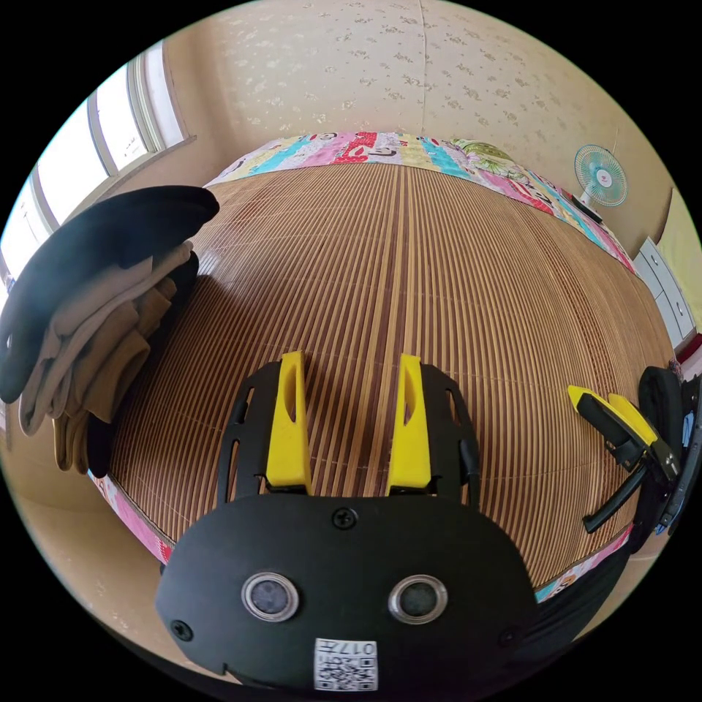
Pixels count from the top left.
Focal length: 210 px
Can you measure the surface at 258,235 to the surface at 262,283 (inches)? A rough figure will do. Leave out the unit.

5

Depth-wise, the surface at 258,235 or the surface at 238,205: which comes first?

surface at 258,235

What's the distance to the surface at 221,292 from the camera position (inches)? A rough figure will do. Leave out the unit.

8

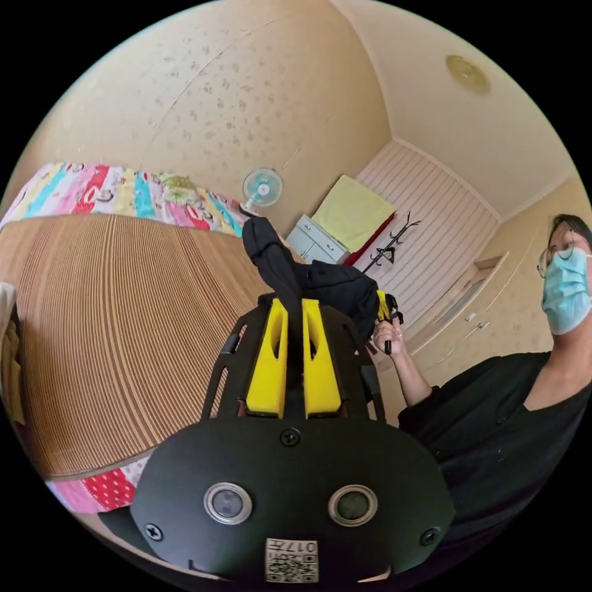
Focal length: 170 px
Can you measure the surface at 251,193 to the surface at 441,276 (inches)? A rough figure will do. Leave out the unit.

101

Depth-wise, the surface at 345,438 or the surface at 446,336: which comes first?

surface at 345,438

What's the distance to the surface at 211,209 from the camera position (inches)? A rough figure will do. Leave out the unit.

40

